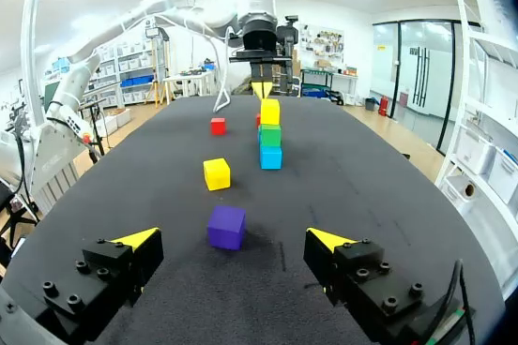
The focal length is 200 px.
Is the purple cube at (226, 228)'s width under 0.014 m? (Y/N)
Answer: N.
